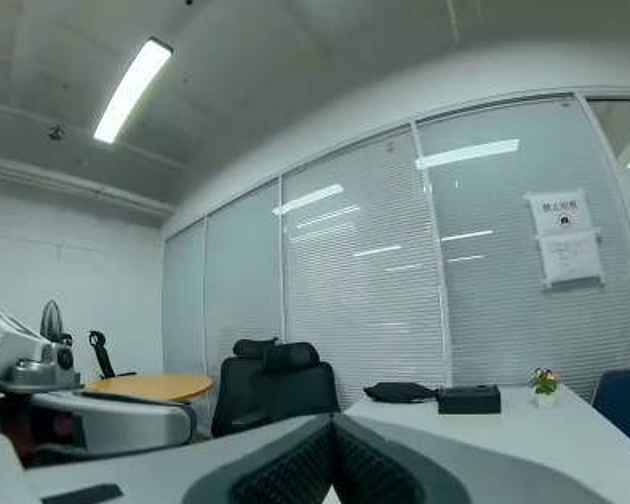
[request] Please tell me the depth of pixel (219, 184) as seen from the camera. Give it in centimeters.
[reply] 251.8
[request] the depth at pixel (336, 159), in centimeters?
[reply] 172.2
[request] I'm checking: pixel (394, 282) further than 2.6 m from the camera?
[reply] no
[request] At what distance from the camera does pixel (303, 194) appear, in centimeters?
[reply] 181.5
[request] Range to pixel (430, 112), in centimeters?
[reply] 136.1
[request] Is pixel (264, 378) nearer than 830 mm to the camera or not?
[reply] no
